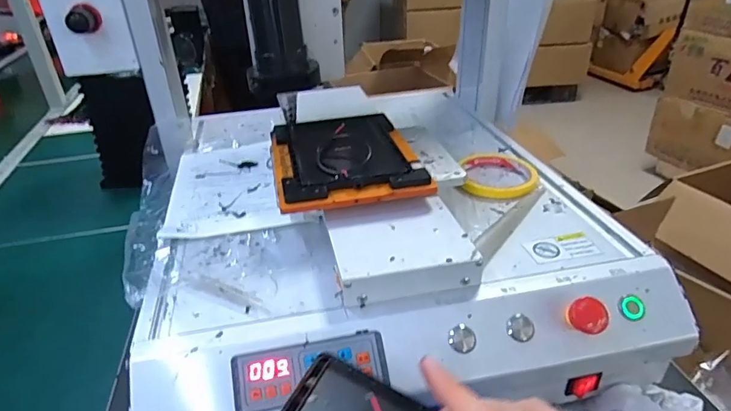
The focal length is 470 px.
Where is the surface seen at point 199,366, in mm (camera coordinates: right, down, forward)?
(-125, 122, 350)

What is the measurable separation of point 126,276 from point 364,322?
0.733 ft

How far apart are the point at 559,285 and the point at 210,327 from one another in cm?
29.3

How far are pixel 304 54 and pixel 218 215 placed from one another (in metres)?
0.20

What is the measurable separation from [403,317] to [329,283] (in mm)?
73

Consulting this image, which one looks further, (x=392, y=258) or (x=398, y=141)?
(x=398, y=141)

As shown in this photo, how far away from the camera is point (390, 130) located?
583 millimetres

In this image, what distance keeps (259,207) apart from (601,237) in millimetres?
352

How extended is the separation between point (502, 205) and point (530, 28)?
1.030ft

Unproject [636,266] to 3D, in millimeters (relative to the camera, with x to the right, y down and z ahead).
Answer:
(238, 54, 424)

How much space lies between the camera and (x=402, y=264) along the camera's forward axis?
39.2cm

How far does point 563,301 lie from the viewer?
15.83 inches

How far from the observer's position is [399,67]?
2514 mm

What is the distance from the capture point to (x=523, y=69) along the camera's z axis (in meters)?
0.71

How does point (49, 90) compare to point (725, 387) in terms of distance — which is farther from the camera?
point (49, 90)

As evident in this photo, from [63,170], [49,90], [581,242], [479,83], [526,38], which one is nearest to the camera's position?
[581,242]

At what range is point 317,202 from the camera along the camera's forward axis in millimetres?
441

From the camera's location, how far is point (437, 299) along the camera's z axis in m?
0.39

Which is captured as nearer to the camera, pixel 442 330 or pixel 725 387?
pixel 442 330

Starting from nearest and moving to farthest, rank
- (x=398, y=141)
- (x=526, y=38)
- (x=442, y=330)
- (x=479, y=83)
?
(x=442, y=330), (x=398, y=141), (x=526, y=38), (x=479, y=83)

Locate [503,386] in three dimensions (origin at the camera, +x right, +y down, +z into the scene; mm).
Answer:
(139, 183, 481)

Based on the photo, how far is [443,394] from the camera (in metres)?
0.23

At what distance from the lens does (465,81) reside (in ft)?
2.68
